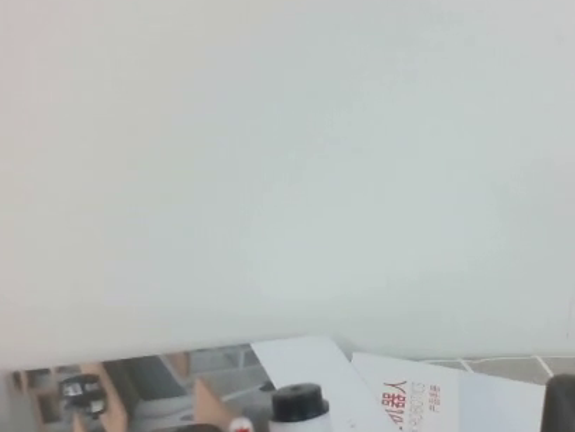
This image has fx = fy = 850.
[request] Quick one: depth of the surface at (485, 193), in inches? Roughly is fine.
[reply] about 18in
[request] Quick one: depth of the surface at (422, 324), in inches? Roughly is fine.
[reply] about 19in
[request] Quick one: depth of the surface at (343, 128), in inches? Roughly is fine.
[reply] about 17in
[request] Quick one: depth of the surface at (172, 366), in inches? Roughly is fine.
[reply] about 18in
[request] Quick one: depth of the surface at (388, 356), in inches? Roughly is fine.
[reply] about 20in
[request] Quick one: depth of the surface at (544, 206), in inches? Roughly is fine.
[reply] about 18in
